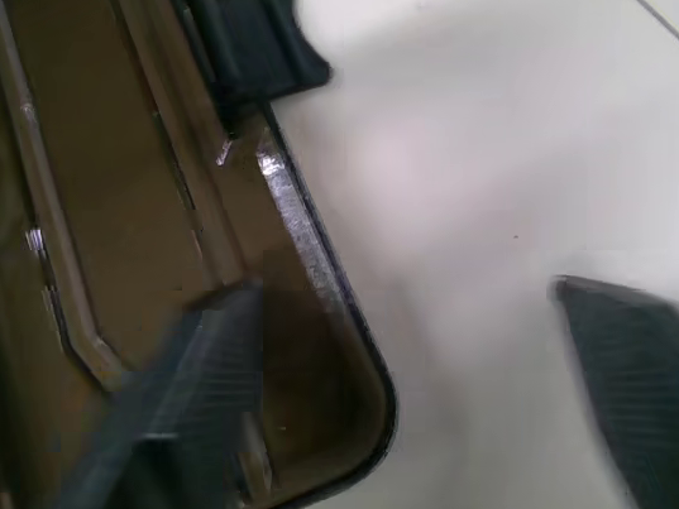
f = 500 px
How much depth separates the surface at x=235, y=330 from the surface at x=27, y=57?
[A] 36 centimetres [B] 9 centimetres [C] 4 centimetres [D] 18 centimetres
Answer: C
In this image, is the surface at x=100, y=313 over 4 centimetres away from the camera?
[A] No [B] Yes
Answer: B
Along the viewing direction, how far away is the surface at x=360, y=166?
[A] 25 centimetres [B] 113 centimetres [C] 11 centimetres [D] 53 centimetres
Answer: C
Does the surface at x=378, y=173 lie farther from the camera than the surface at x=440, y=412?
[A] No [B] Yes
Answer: B
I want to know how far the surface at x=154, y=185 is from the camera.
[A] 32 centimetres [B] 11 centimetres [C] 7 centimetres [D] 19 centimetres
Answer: B
